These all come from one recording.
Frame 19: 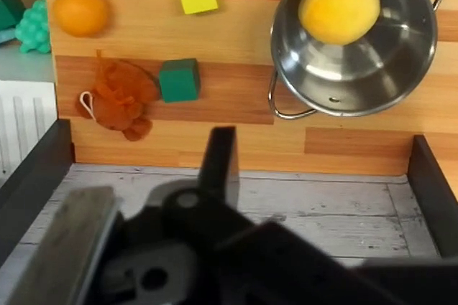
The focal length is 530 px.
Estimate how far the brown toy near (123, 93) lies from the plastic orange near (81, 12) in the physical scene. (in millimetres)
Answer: 76 millimetres
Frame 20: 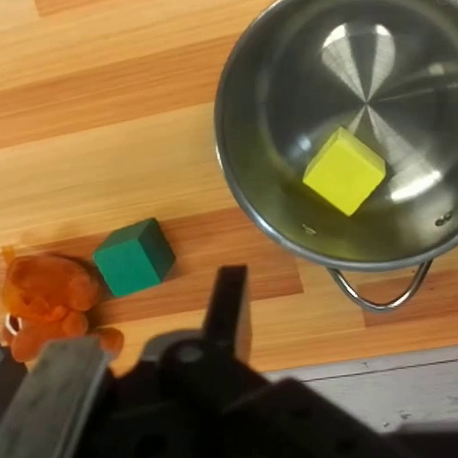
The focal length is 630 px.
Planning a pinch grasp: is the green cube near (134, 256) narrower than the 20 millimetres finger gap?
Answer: no
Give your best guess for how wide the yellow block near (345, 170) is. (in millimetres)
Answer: 32 millimetres
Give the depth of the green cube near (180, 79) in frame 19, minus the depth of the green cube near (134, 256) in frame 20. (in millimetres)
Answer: 116 millimetres
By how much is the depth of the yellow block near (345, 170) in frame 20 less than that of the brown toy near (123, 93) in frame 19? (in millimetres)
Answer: 158 millimetres
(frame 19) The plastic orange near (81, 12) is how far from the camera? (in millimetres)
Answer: 419 millimetres
